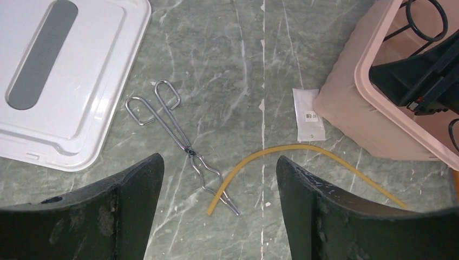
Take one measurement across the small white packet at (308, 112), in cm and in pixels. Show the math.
Real span: about 9.4 cm
Opposite edges: (306, 89), (311, 141)
Apparent span = sqrt((311 - 306)^2 + (141 - 89)^2) = 52 px
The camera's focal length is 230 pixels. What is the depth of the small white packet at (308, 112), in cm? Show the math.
Depth = focal length * real span / apparent span = 230 * 9.4 / 52 = 41.6 cm
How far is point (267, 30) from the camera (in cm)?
43.4
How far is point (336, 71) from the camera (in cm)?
40.3
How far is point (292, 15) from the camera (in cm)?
45.4
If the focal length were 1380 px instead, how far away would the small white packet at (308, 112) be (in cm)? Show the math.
Depth = focal length * real span / apparent span = 1380 * 9.4 / 52 = 249.5 cm
